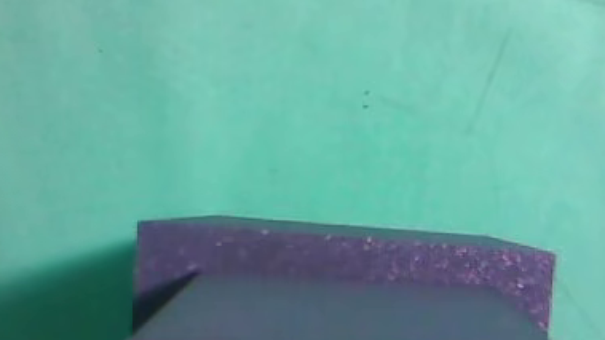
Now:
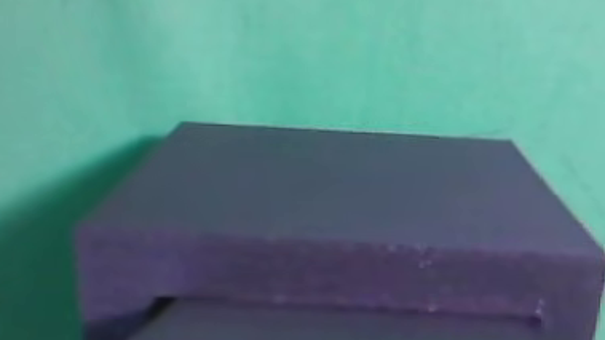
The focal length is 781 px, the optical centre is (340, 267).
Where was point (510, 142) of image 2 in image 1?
hidden
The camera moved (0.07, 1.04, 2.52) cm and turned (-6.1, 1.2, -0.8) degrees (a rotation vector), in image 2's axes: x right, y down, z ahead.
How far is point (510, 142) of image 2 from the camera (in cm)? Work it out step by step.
Match in image 1: hidden, so can't triangulate
Estimated depth ~ 20.0 cm
